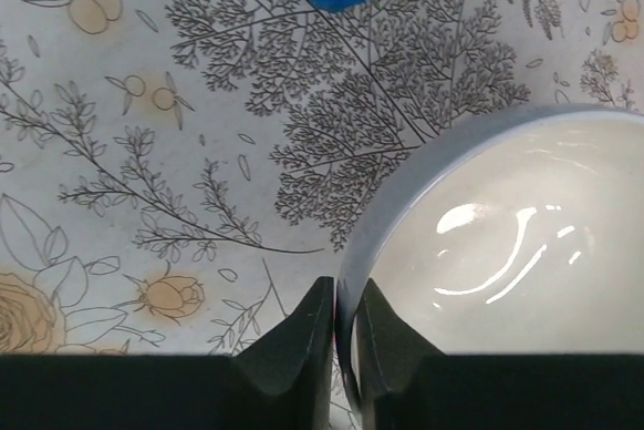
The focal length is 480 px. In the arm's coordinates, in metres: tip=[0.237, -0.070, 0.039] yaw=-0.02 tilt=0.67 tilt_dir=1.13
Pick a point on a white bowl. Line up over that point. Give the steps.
White bowl: at (558, 249)
Spot straight below the gripper: (322, 250)
Offset right in the picture ≈ 0.081 m
Offset up in the picture ≈ 0.002 m
Picture right, in the arm's axes = (cos(yaw), sin(yaw)) = (cos(-0.02), sin(-0.02)) = (1.000, -0.020)
Picture up, in the arm's axes = (-sin(yaw), cos(yaw)) = (0.020, 1.000)
Move = offset right * picture right + offset up * picture up = 0.081 * (1.000, -0.020) + 0.002 * (0.020, 1.000) = (0.081, 0.000) m
New position = tip + move = (0.237, -0.070) + (0.081, 0.000) = (0.318, -0.070) m
Distance to move = sqrt(0.081^2 + 0.000^2) = 0.081 m
Lined up before moving (within 0.02 m)? 0.081 >= 0.02, so no
